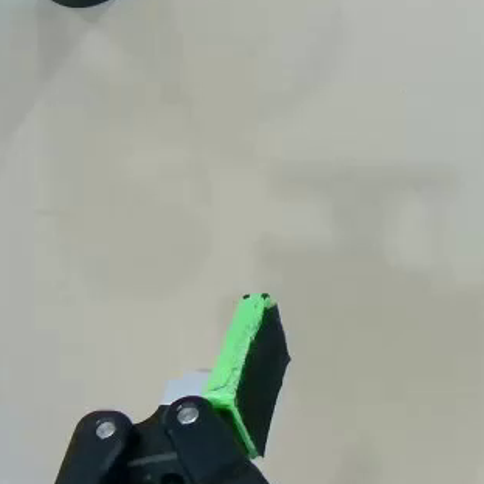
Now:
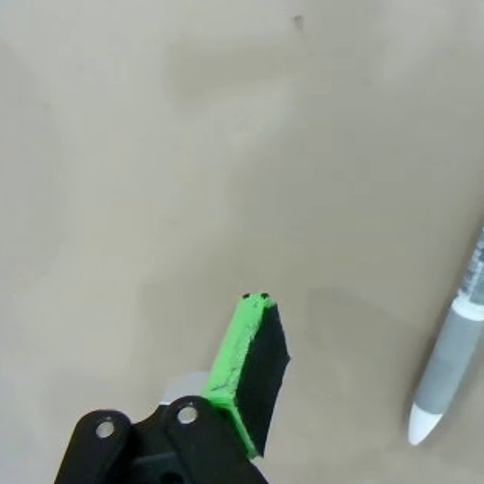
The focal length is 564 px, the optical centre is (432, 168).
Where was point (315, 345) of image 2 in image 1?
[473, 191]
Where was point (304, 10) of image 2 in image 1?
out of view
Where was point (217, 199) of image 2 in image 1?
[435, 82]
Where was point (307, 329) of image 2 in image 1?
[471, 178]
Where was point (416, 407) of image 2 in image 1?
out of view
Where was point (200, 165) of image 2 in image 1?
[430, 61]
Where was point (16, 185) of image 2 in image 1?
[299, 48]
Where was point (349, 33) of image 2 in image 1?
out of view
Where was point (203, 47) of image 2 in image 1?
[444, 1]
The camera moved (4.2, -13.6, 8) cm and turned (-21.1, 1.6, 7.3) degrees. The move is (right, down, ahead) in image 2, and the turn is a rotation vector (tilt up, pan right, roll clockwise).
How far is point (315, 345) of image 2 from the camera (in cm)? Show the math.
Same point in image 1: (473, 191)
Lens distortion: too large to triangulate
Estimated depth ≈ 16.0 cm
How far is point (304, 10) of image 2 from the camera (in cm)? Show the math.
Same point in image 1: out of view, so can't triangulate
Estimated depth ≈ 13.7 cm
